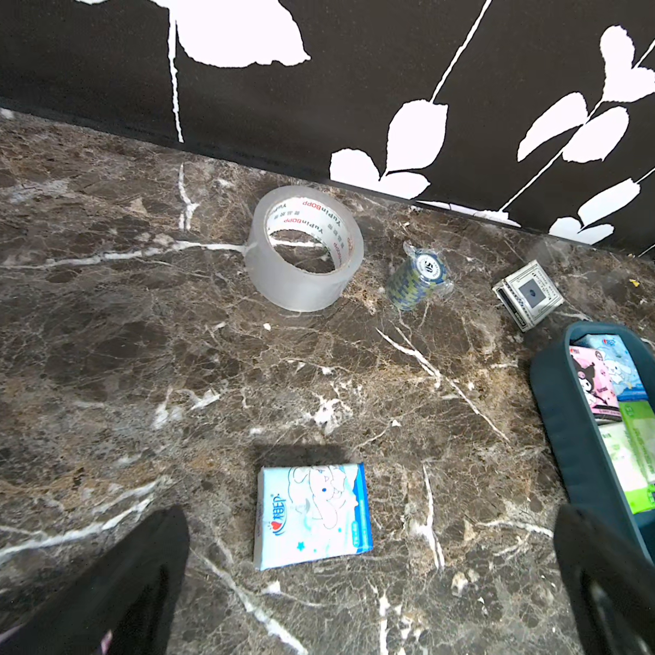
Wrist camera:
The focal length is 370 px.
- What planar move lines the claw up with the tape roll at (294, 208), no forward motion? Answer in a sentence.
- The lateral and vertical move bringing the gripper in line with the tape roll at (294, 208) is 77 mm left and 19 mm up.
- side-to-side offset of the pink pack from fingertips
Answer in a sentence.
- Lining my fingers up with the pink pack takes a sideways move of 222 mm right.
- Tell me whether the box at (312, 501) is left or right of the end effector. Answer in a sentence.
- Relative to the end effector, the box at (312, 501) falls on the left.
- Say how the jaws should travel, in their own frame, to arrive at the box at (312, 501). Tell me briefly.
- You'd move 43 mm left, 121 mm down and 101 mm forward.
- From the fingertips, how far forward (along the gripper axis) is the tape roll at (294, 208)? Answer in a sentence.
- The gripper's remaining advance to be level with the tape roll at (294, 208) is 284 mm.
